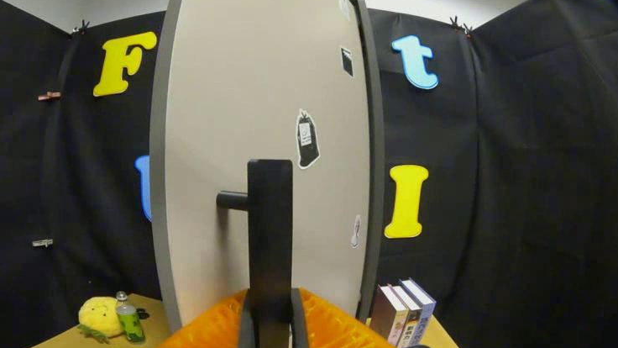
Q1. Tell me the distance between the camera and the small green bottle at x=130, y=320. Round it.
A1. It's roughly 0.50 m from the lens.

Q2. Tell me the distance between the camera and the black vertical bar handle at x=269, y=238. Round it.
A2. Maybe 0.11 m.

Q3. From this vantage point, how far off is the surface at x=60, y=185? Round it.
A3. 0.71 m from the camera.

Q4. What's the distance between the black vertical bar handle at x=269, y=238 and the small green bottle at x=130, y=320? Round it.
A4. Close to 0.70 m.

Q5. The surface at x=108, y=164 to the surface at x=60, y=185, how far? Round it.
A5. Looks like 0.26 m.

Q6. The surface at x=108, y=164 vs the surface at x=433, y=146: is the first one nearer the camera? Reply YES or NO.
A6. YES

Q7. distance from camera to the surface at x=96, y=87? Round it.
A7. About 0.76 m from the camera.

